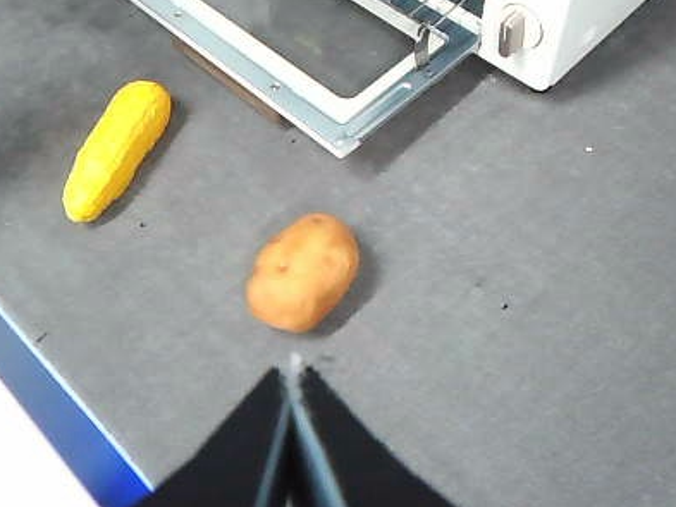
width of the brown potato at (305, 268): 6 cm
the brown potato at (305, 268) length: 9 cm
